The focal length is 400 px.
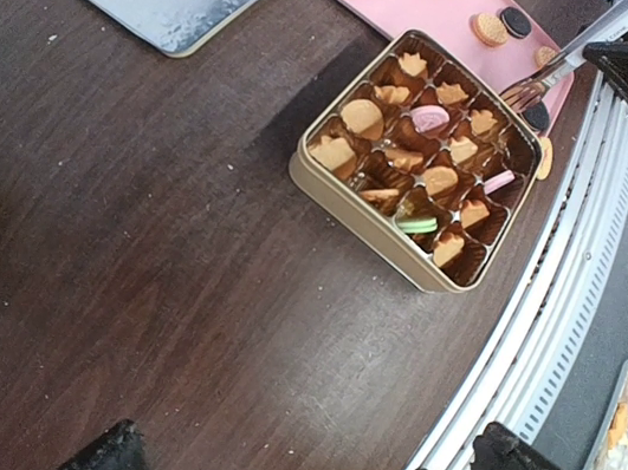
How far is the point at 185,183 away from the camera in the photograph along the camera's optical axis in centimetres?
31.7

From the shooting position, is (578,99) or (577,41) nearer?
(577,41)

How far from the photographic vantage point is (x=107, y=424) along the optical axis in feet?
0.890

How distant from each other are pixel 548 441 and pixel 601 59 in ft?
1.303

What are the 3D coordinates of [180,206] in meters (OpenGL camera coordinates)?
(-0.109, 0.024, -0.314)

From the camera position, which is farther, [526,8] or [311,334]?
[526,8]

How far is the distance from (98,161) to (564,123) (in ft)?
1.737

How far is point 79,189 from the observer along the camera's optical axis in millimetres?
296

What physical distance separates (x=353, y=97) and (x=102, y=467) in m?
0.308

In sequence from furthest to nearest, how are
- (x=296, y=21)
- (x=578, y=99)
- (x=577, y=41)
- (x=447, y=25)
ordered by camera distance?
(x=578, y=99), (x=447, y=25), (x=296, y=21), (x=577, y=41)

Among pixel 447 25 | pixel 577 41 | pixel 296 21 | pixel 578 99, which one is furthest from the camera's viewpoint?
pixel 578 99

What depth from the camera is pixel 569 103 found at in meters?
0.443

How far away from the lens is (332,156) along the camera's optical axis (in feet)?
1.032

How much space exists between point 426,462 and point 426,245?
0.208 m

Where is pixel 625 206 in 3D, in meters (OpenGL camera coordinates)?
(0.433, 0.043, -0.439)

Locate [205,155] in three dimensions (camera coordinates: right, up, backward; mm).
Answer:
(-92, 68, -325)

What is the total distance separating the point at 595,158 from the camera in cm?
43.8

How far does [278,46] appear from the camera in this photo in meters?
0.357

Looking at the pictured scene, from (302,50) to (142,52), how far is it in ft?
0.505

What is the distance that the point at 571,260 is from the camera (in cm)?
39.8

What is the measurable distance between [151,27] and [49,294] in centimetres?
26.4

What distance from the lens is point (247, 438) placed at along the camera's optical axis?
29.6 centimetres
